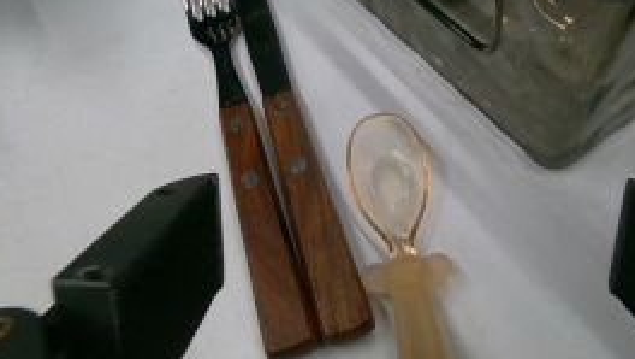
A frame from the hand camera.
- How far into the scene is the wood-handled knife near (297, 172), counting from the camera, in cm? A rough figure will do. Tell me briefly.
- The depth is 18 centimetres.
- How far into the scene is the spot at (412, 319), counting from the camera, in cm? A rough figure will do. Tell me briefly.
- The depth is 15 centimetres.
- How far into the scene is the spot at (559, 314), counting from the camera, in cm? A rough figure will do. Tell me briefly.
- The depth is 15 centimetres.
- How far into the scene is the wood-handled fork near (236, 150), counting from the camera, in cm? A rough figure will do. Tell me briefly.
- The depth is 19 centimetres.
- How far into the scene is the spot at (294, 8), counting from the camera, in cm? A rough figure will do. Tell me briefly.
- The depth is 24 centimetres.
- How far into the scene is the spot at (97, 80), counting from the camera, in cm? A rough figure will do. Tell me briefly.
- The depth is 24 centimetres.
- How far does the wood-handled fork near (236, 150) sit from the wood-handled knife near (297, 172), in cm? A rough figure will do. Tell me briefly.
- I get 3 centimetres.
